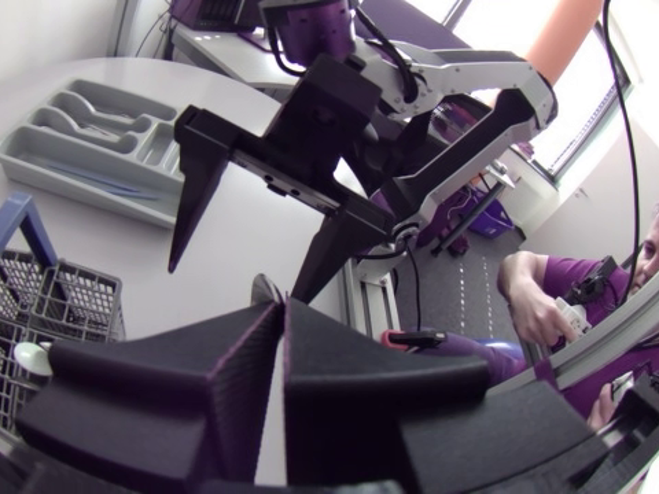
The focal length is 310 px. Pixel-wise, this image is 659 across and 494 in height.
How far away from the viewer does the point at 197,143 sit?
0.158 metres

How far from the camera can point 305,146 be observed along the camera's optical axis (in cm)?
18.2

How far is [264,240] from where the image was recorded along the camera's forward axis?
0.482 metres

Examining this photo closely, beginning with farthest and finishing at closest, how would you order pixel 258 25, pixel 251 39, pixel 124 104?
1. pixel 251 39
2. pixel 258 25
3. pixel 124 104

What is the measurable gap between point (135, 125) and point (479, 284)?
7.558ft

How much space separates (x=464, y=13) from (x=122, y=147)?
102.15 inches

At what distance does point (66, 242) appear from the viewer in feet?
0.990

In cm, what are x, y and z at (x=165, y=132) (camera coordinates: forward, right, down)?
(47.8, -29.4, -20.5)

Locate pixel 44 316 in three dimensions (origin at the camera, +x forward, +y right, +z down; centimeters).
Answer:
(15.4, -20.7, 5.8)

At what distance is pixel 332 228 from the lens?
7.72 inches

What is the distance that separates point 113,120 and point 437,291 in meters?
1.831

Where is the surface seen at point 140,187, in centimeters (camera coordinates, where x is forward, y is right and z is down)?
(40.9, -28.9, -8.9)

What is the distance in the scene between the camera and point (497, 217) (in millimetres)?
2734

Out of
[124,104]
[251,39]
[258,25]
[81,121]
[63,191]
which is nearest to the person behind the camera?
[63,191]

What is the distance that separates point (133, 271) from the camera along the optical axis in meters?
0.338

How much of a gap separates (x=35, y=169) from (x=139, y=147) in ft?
0.578

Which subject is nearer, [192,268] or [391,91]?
[391,91]

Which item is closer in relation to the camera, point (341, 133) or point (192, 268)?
point (341, 133)

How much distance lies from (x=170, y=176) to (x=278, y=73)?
78.1 centimetres

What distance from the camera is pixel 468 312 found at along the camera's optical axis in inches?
73.62

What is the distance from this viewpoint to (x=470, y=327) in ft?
5.844

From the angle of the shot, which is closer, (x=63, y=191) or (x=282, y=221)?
(x=63, y=191)

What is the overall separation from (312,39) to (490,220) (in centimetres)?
276.1
